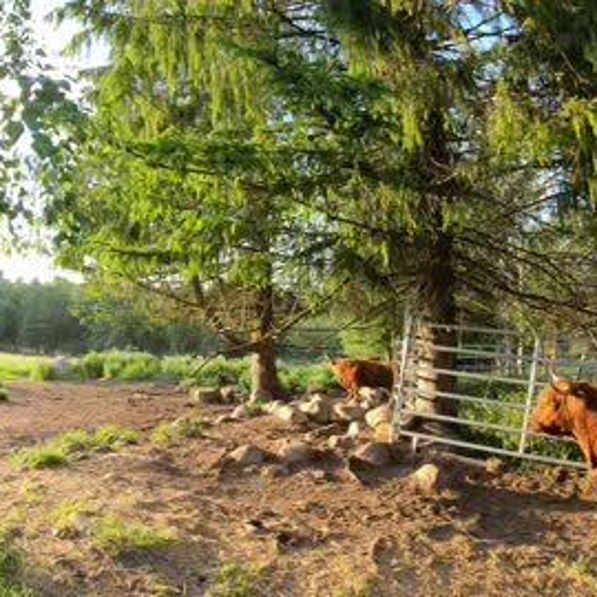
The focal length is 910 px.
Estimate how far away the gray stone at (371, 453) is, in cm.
857.4
